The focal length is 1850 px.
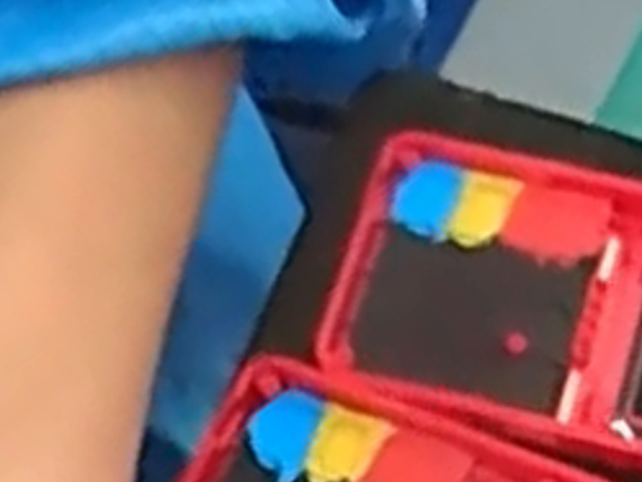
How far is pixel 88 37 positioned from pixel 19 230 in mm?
40

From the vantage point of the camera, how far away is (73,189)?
1.116 feet

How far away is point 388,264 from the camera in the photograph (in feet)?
1.312

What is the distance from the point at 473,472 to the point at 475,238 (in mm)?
55

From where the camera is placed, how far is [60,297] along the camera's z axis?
13.05 inches

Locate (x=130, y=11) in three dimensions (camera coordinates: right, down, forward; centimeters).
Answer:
(-3.5, -4.2, 35.2)

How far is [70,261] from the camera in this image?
335mm

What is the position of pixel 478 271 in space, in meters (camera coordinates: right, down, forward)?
(0.034, 0.007, 0.397)

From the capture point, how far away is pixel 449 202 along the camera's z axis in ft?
1.319

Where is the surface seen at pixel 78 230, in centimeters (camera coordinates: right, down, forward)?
(-4.3, -0.2, 33.9)

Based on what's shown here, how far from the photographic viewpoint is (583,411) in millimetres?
379

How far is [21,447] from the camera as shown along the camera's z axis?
1.031ft

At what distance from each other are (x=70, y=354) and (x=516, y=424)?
0.095 m

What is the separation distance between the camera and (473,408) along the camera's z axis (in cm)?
37.3

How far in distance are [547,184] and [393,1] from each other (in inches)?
2.13

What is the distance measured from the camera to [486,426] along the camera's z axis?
0.371m
